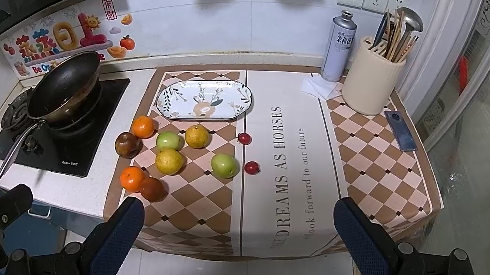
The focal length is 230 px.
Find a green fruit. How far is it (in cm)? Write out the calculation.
Pixel: (224, 166)
Edge pixels: (211, 164), (238, 167)
Apparent size = √((238 − 211)² + (167 − 164)²) = 27 px
Real size ≈ 6.0 cm
Distance = focal length × real size / apparent size = 230 × 6.0 / 27 = 51.1 cm
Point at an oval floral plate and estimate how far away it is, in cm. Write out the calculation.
Pixel: (185, 100)
Edge pixels: (156, 100), (251, 100)
Apparent size = 251 − 156 = 95 px
Real size ≈ 28.5 cm
Distance = focal length × real size / apparent size = 230 × 28.5 / 95 = 69.0 cm
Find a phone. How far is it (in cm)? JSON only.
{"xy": [406, 141], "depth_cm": 55.5}
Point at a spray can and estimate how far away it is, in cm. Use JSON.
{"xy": [344, 27], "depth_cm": 56.5}
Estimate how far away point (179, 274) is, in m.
1.03
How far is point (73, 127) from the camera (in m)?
0.59
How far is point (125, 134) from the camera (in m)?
0.54
